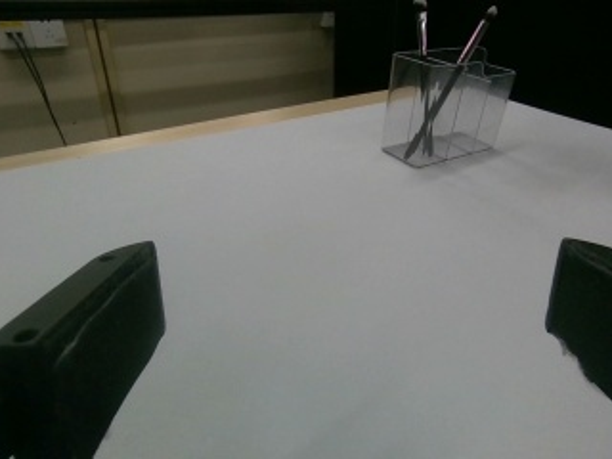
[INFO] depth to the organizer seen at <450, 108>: 40 centimetres.
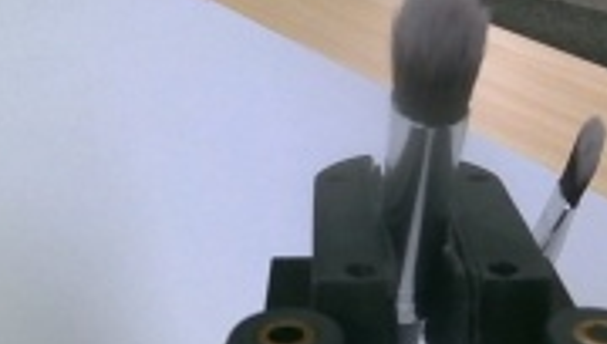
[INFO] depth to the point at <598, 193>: 34 centimetres.
